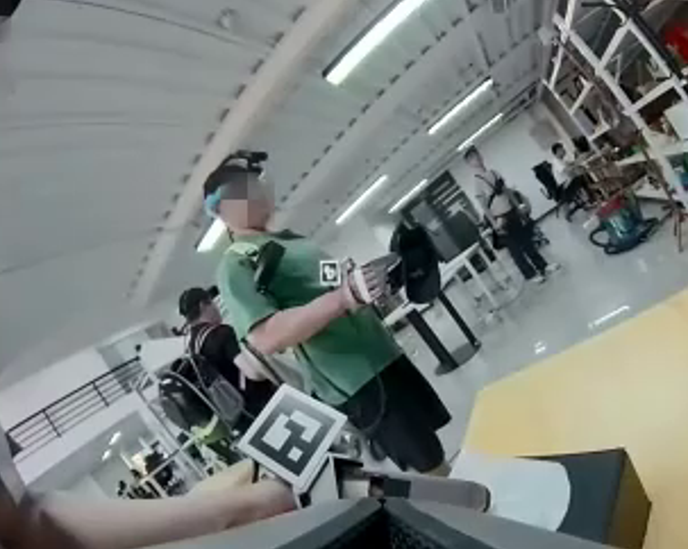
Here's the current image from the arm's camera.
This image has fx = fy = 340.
Prompt: Between pixel (175, 275) and pixel (387, 479), what's closest to the camera?
Response: pixel (387, 479)

Prompt: Between pixel (664, 150) and pixel (362, 227), what's closest to the camera?
Response: pixel (664, 150)

Prompt: Between pixel (455, 96) and pixel (632, 193), what's closest to the camera?
Response: pixel (632, 193)

Prompt: Guess how far pixel (162, 110) is from the lens. I need it in feet. No need to be exact.
Response: 7 ft

Prompt: Between pixel (162, 110) and pixel (632, 193), what's the distance, in feet? No need to be exact.
Response: 13 ft

Prompt: how far is pixel (362, 227) from pixel (664, 150) in real life
I need it in feet. No need to be exact.
Response: 12 ft

Prompt: How far are pixel (455, 96) and pixel (175, 275) from each other, in feet? No need to be exact.
Response: 16 ft

